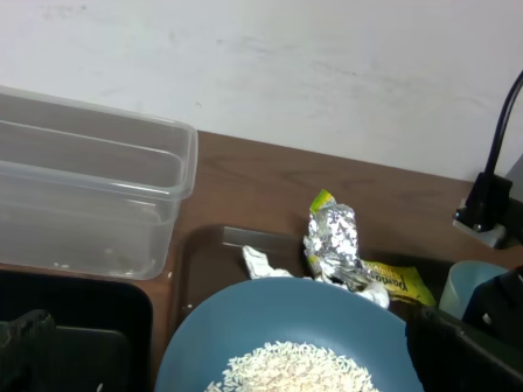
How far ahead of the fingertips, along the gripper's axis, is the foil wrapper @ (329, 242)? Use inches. 9.3 inches
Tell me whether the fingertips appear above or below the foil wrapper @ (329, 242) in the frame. below
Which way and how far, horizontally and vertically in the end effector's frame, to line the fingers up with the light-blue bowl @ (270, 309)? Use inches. 1.2 inches right / 5.2 inches down
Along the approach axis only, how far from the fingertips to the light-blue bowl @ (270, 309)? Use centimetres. 14.8 centimetres
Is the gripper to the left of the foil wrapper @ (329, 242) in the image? yes
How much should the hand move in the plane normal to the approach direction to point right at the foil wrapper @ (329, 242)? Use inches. 3.7 inches right / 5.1 inches down
